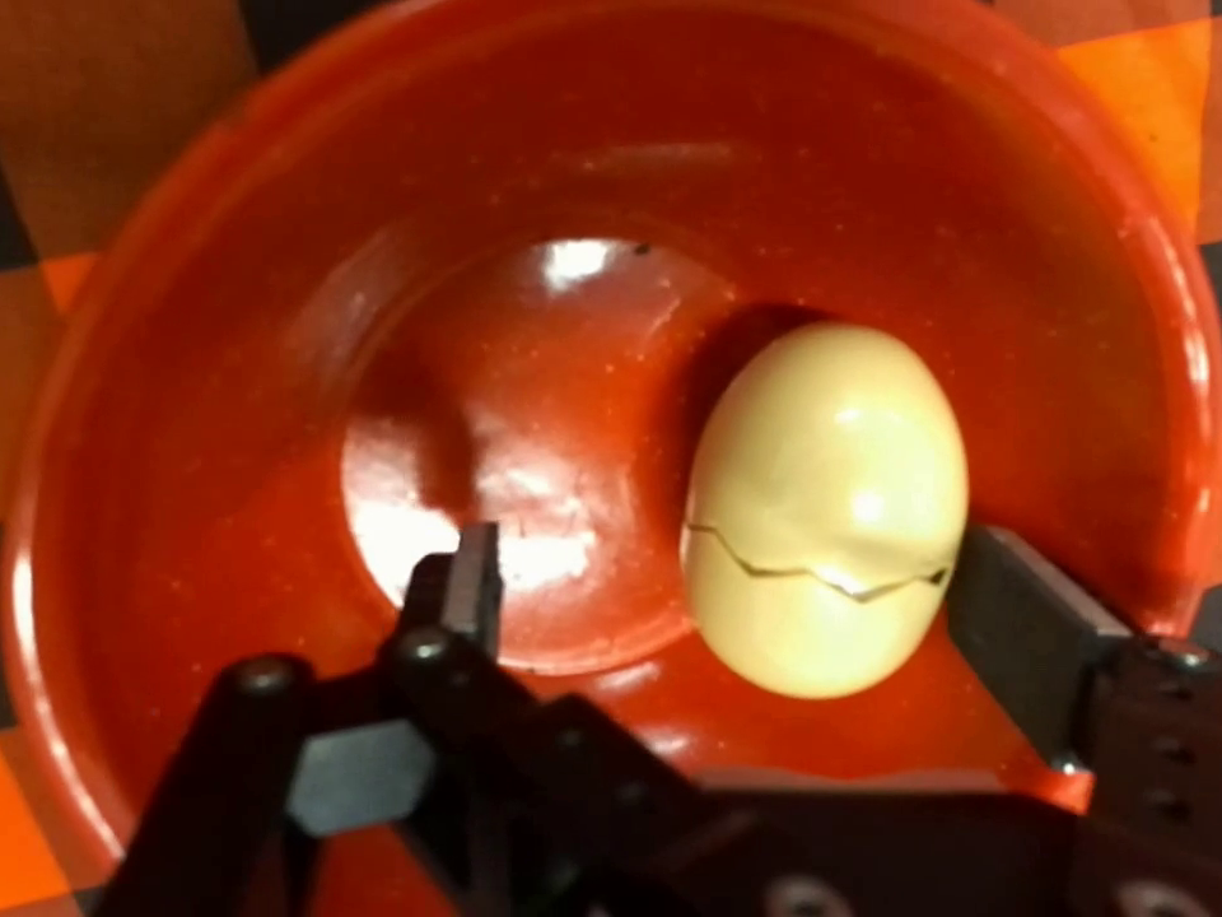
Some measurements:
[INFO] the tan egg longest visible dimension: 61mm.
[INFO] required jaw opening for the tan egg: 42mm.
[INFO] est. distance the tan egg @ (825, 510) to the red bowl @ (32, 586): 111mm.
